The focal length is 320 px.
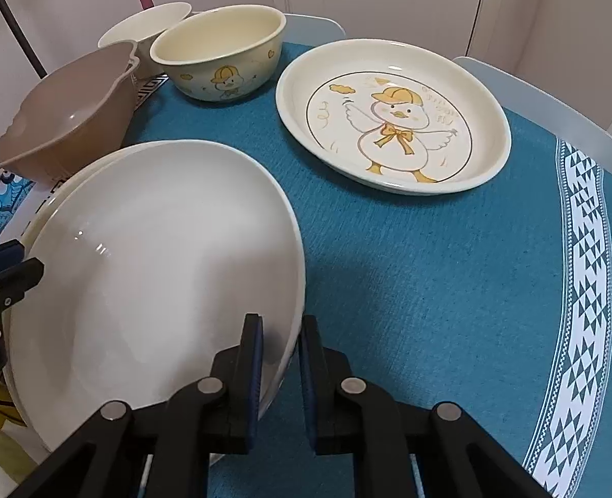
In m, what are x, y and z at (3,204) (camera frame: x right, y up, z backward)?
(-0.327, 0.048, -0.221)

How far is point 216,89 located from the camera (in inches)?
9.62

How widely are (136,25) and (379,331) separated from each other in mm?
428

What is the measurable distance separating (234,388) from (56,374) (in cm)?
13.7

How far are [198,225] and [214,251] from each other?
1.8cm

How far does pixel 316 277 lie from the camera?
19.6 centimetres

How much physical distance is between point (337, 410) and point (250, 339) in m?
0.039

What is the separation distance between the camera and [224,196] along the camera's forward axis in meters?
0.162

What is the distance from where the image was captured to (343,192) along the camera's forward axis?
223mm

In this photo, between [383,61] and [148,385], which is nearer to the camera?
[148,385]

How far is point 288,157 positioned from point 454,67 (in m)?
0.186

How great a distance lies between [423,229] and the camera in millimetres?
208

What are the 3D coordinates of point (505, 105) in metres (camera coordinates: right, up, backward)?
(0.215, 0.146, -0.257)

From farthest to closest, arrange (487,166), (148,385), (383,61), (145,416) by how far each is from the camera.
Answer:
(383,61)
(487,166)
(148,385)
(145,416)

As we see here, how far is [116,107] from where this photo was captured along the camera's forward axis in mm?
209

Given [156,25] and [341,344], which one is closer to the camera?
[341,344]

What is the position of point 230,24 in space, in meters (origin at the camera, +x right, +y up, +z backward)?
(-0.071, 0.233, -0.258)

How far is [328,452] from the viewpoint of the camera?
6.6cm

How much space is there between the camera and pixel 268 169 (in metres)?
0.233

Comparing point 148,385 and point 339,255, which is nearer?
point 148,385

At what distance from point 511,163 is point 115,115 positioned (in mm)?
349

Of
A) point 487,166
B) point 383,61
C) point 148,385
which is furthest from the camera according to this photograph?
point 383,61

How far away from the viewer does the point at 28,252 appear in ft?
0.453
